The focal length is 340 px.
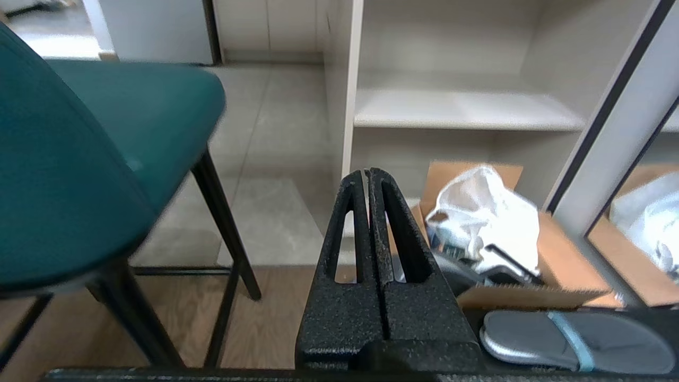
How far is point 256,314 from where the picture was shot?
0.859 m

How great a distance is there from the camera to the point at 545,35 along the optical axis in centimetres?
90.7

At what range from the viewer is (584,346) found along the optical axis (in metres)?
0.520

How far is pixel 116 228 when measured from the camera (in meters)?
0.294

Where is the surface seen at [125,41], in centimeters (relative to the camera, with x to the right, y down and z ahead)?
(-136.1, -95.3, 213.6)

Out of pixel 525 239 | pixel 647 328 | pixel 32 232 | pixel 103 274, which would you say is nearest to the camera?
pixel 32 232

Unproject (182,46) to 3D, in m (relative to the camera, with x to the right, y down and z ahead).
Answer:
(-1.017, -0.935, 2.170)

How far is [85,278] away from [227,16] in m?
2.282

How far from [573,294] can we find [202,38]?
2.329 metres

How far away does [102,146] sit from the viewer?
256 millimetres

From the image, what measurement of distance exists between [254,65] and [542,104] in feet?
6.323

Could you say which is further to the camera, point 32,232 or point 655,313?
point 655,313

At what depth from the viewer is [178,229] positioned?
1.078 m

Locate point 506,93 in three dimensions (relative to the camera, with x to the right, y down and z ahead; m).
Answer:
(0.434, -0.264, 0.899)

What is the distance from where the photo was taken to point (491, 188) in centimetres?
71.2

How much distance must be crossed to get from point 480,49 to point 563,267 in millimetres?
629

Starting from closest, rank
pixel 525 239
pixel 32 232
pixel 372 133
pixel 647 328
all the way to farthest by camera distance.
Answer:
pixel 32 232 → pixel 647 328 → pixel 525 239 → pixel 372 133

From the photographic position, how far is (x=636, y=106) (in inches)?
27.18

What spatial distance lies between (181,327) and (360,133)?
2.511 ft

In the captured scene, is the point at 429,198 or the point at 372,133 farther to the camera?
the point at 372,133

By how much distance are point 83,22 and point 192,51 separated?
5.178 feet

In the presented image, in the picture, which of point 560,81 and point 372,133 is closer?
point 560,81

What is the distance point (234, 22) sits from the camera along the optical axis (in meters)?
2.199
